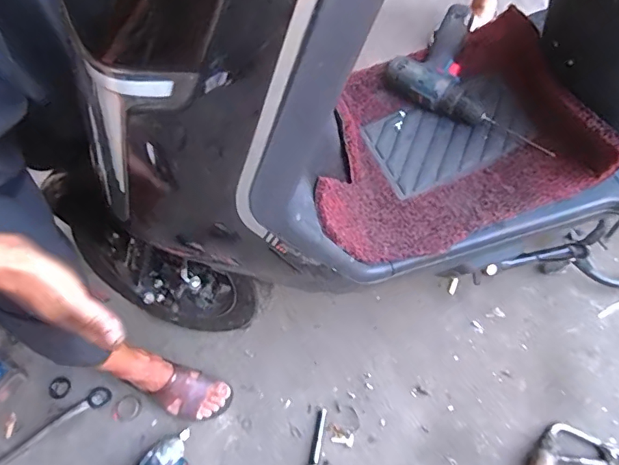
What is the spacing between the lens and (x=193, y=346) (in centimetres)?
98.3

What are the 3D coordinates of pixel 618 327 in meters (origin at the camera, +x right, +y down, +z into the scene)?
(0.652, 0.199, 0.947)

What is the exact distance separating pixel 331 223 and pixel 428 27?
1348 mm

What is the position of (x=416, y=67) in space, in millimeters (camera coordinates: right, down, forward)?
(178, -271, 778)

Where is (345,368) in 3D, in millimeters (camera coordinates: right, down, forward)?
(74, 278, 946)

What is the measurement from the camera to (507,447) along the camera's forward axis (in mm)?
865

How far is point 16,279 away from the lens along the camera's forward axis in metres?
0.41

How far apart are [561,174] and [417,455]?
0.56 meters

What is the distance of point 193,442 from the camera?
88.0cm

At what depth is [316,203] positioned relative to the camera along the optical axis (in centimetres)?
64.4

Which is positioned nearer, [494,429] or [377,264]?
[377,264]

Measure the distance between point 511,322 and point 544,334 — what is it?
0.229 ft

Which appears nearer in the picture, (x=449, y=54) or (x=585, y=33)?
(x=585, y=33)

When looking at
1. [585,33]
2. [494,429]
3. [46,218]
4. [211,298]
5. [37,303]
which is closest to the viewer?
[37,303]

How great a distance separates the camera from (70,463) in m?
0.88

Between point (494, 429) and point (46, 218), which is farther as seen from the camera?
point (494, 429)

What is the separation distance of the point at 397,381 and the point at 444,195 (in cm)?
41.9

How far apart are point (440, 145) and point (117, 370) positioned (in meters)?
0.66

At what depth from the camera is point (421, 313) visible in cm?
99.9

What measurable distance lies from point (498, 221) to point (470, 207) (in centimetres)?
4.5

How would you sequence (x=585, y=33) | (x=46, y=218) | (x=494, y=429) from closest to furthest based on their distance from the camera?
(x=46, y=218) → (x=585, y=33) → (x=494, y=429)

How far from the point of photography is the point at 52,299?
0.42 meters

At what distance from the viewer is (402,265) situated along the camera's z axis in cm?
68.1
